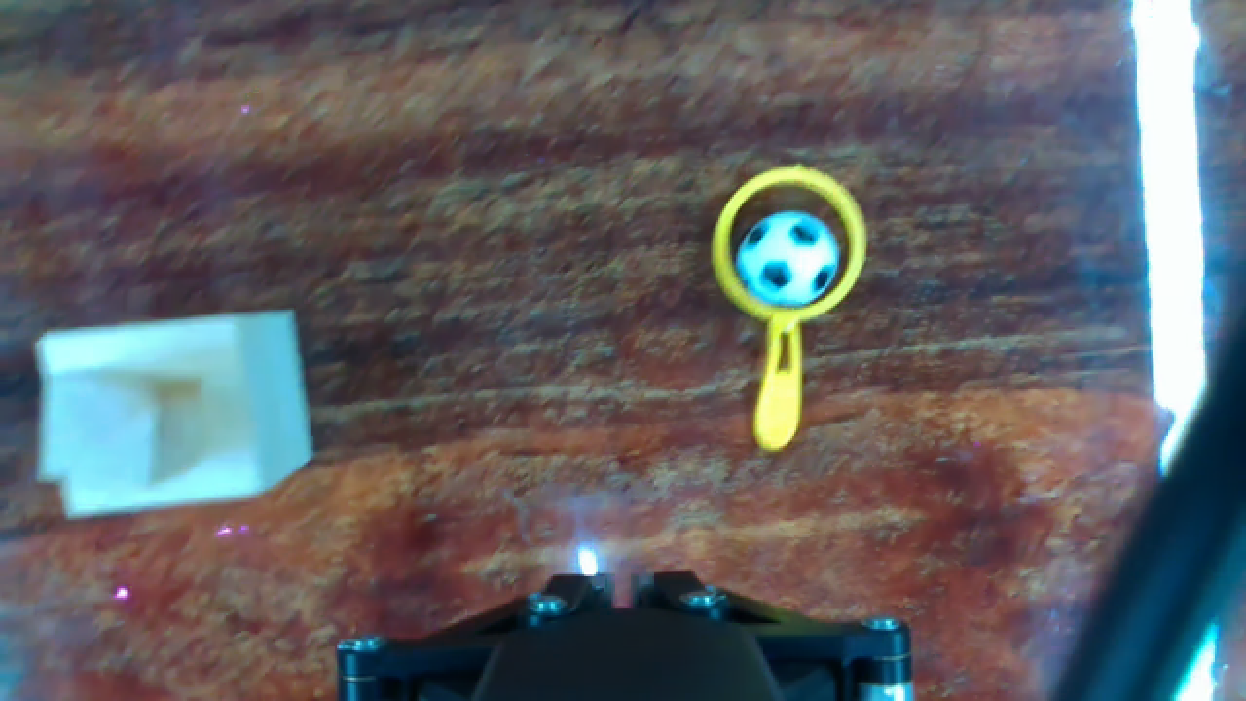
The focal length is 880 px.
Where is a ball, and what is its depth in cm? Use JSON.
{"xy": [789, 250], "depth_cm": 34.2}
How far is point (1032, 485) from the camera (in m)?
0.36
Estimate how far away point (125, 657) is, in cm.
34.6
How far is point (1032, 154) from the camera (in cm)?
35.3
